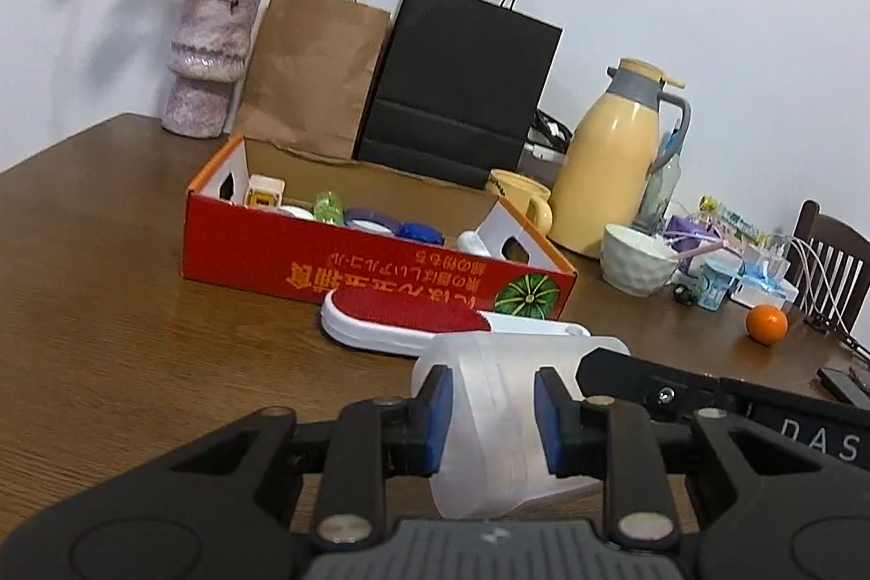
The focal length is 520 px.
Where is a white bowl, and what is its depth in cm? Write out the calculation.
Position in the image: (639, 261)
Opposite edges: (601, 251), (672, 275)
Size in pixels = √((672 - 601)² + (275 - 251)²) = 75 px
Real size ≈ 10.3 cm
Distance = focal length × real size / size in pixels = 520 × 10.3 / 75 = 71.4 cm
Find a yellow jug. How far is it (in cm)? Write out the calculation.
Position in the image: (615, 158)
Opposite edges: (570, 141), (649, 173)
Size in pixels = √((649 - 570)² + (173 - 141)²) = 85 px
Real size ≈ 13.1 cm
Distance = focal length × real size / size in pixels = 520 × 13.1 / 85 = 80.1 cm
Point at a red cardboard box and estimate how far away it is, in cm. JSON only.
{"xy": [377, 268], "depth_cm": 39.0}
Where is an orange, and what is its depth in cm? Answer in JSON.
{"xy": [766, 325], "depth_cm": 66.9}
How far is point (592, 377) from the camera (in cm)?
14.9
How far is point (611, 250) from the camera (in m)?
0.688
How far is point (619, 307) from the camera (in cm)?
62.6
